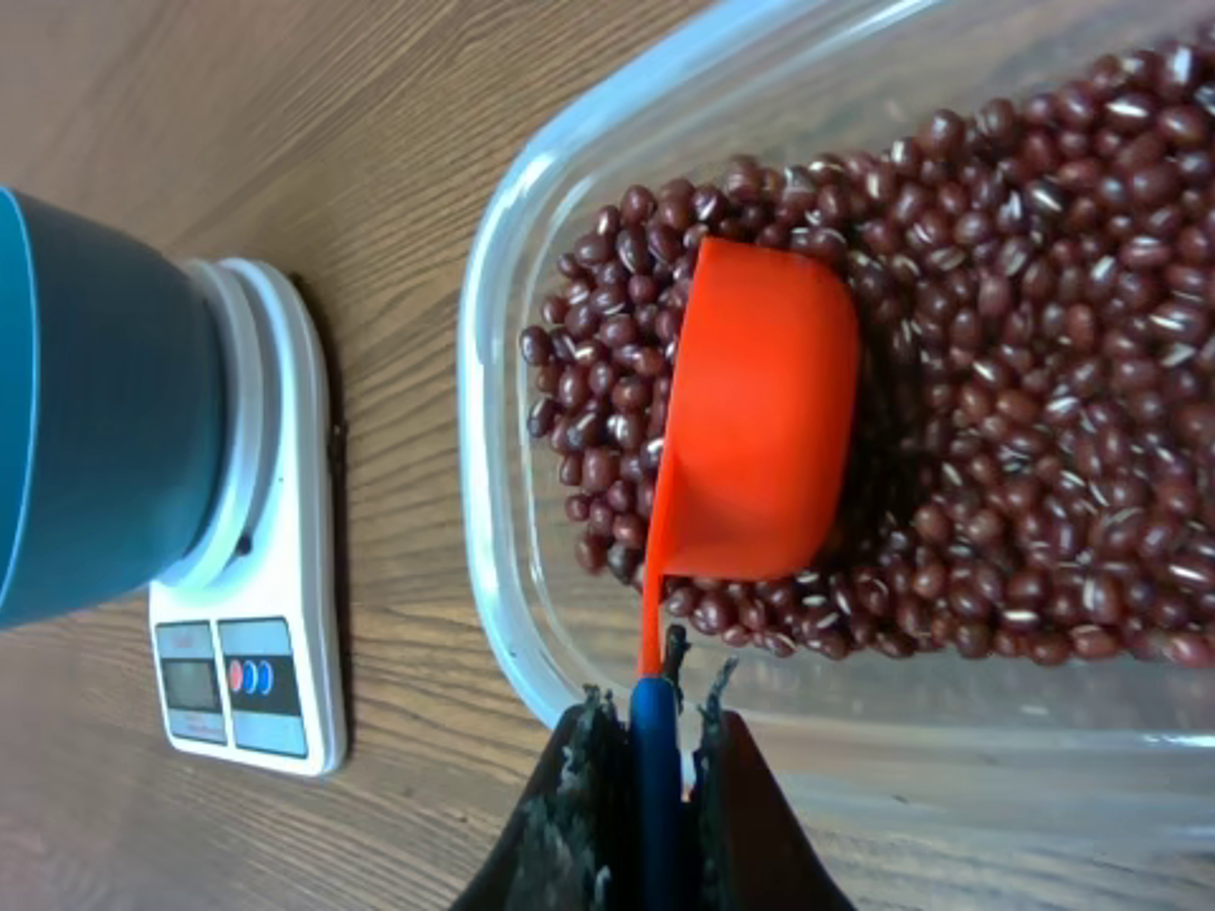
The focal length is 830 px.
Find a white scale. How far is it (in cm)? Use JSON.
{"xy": [241, 603], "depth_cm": 34.0}
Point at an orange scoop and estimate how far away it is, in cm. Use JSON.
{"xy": [765, 383], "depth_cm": 12.7}
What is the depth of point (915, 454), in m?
0.146
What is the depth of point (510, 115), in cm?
27.9
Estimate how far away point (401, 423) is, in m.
0.311
